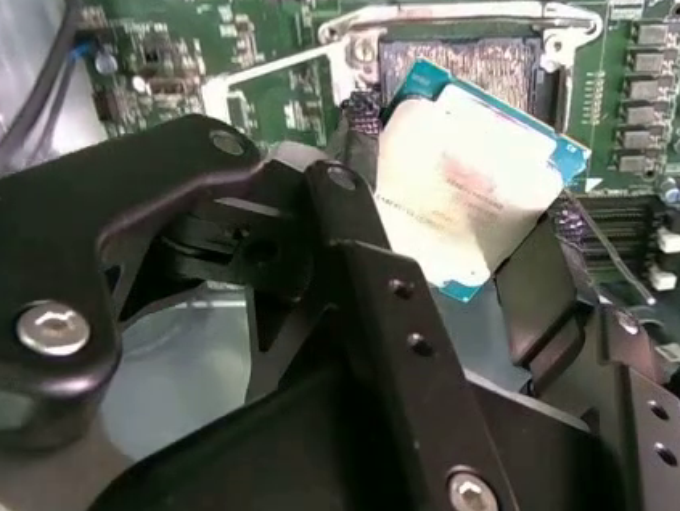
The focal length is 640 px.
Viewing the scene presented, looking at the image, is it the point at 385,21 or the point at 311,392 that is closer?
the point at 311,392

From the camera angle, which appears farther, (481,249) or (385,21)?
(385,21)

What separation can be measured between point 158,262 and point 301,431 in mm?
45

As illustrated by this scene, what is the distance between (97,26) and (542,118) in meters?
0.171

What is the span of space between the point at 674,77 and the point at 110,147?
21.3cm

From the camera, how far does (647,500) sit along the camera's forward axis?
0.071 meters

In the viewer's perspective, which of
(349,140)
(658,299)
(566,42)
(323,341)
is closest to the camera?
(323,341)

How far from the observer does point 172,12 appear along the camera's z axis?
23.6cm

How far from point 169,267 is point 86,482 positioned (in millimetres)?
45

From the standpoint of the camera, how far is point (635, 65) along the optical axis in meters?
0.219

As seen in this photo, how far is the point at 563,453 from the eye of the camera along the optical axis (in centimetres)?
8.2

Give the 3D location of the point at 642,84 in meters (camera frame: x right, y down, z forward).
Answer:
(0.112, -0.063, 0.223)

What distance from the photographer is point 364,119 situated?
136 mm

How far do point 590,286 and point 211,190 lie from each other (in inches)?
3.06

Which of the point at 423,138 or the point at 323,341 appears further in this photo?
the point at 423,138

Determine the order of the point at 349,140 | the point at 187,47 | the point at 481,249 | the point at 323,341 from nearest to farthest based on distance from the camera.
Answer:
the point at 323,341
the point at 349,140
the point at 481,249
the point at 187,47

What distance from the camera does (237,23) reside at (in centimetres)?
23.5

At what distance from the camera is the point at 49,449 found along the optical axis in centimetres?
6.4

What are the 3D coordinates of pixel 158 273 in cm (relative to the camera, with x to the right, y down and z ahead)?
(-2.8, 0.3, 10.3)

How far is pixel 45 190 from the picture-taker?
79mm

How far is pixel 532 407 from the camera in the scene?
0.089 metres

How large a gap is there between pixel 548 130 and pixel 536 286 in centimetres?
3.5

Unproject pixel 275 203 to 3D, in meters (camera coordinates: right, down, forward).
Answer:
(-0.010, -0.009, 0.106)
